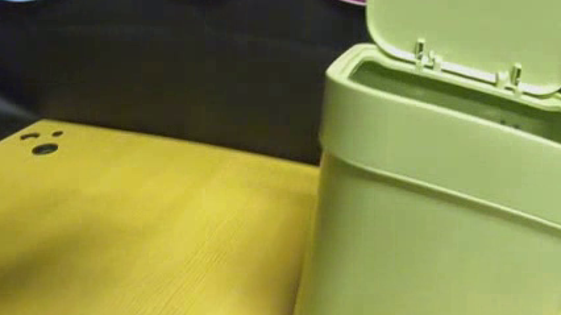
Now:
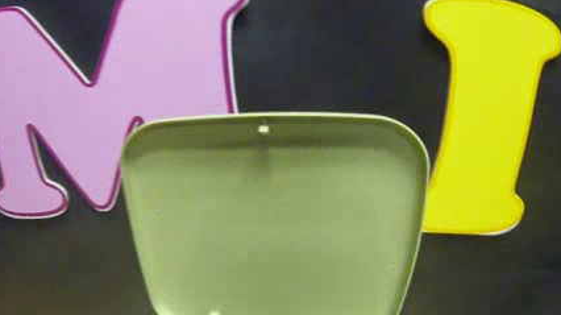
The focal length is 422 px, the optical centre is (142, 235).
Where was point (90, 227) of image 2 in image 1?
[263, 7]
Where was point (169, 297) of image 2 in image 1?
[381, 21]
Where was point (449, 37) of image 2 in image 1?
out of view
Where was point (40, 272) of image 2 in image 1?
[189, 62]
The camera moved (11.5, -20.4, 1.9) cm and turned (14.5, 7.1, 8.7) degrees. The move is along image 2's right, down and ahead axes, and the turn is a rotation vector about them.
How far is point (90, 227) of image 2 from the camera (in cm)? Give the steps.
Match in image 1: (263, 7)
Lens distortion: too large to triangulate
Depth ≈ 52.8 cm
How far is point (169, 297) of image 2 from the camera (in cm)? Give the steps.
Match in image 1: (381, 21)
Lens distortion: too large to triangulate
Depth ≈ 32.8 cm
